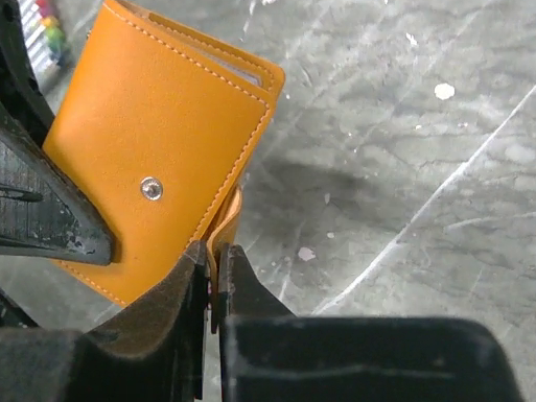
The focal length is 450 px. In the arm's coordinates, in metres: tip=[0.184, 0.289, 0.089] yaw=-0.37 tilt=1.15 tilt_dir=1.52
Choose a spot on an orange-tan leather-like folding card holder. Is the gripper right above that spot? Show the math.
Orange-tan leather-like folding card holder: at (164, 115)
Going straight down, the gripper lands at: (322, 264)
Gap right in the picture ~ -0.019 m
Gap up in the picture ~ 0.051 m
Picture right, in the arm's axes = (cos(yaw), sin(yaw)) = (cos(-0.37), sin(-0.37)) = (0.932, -0.362)
Picture up, in the arm's axes = (-sin(yaw), cos(yaw)) = (0.362, 0.932)
Move = gap right * picture right + gap up * picture up = -0.019 * (0.932, -0.362) + 0.051 * (0.362, 0.932) = (0.001, 0.054) m
Goal = tip + move = (0.184, 0.289) + (0.001, 0.054) = (0.185, 0.343) m
Length of the move = sqrt(0.001**2 + 0.054**2) = 0.054 m
Lined up (within 0.02 m)? 0.054 >= 0.02, so no
